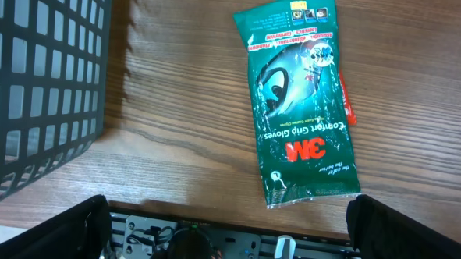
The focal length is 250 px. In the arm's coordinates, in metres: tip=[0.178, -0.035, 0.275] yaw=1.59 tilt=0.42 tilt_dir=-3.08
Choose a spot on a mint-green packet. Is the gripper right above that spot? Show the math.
Mint-green packet: at (289, 28)
Going straight down, the gripper lands at: (236, 133)
Offset right in the picture ≈ 0.070 m
Offset up in the picture ≈ 0.146 m
Picture right, in the arm's axes = (cos(yaw), sin(yaw)) = (cos(1.59), sin(1.59)) = (-0.019, 1.000)
Picture up, in the arm's axes = (-sin(yaw), cos(yaw)) = (-1.000, -0.019)
Move = offset right × picture right + offset up × picture up = 0.070 × (-0.019, 1.000) + 0.146 × (-1.000, -0.019) = (-0.147, 0.067) m
New position = tip + move = (0.178, -0.035) + (-0.147, 0.067) = (0.031, 0.032) m
Length of the move = √((-0.147)² + 0.067²) = 0.162 m
Lined up (within 0.02 m)? 0.162 ≥ 0.02, so no
